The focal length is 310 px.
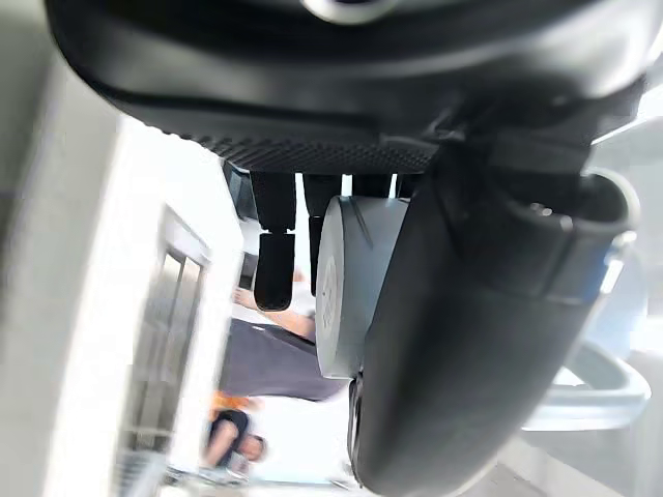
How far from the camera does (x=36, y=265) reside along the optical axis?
0.204m

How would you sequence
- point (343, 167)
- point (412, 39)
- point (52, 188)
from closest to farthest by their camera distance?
1. point (412, 39)
2. point (343, 167)
3. point (52, 188)

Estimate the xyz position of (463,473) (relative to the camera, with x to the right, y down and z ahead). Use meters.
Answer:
(0.025, 0.045, 0.066)

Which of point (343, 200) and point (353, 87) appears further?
point (343, 200)

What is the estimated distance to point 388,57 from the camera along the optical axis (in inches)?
1.62

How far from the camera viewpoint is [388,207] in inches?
4.09

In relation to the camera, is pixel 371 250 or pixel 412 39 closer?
pixel 412 39

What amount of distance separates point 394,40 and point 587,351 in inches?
4.57

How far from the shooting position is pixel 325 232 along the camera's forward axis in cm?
11.8

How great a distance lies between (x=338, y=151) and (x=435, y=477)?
76mm

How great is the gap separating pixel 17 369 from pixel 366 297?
0.255 meters

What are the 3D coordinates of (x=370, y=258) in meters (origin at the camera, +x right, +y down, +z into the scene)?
(0.007, -0.001, 0.091)

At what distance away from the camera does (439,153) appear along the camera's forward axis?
2.06 inches

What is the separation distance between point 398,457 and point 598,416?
6.4 centimetres

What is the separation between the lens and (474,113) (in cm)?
4.8

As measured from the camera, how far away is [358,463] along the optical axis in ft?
0.253

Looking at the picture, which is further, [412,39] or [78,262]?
[78,262]

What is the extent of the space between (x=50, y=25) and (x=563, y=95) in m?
0.073

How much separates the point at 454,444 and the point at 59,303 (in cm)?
26.1

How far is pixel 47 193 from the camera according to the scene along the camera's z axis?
0.682 feet

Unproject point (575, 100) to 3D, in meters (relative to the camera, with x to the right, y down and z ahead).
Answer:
(0.034, -0.024, 0.046)

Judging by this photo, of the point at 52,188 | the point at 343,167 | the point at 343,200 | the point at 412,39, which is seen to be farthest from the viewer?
the point at 52,188

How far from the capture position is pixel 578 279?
1.70 inches
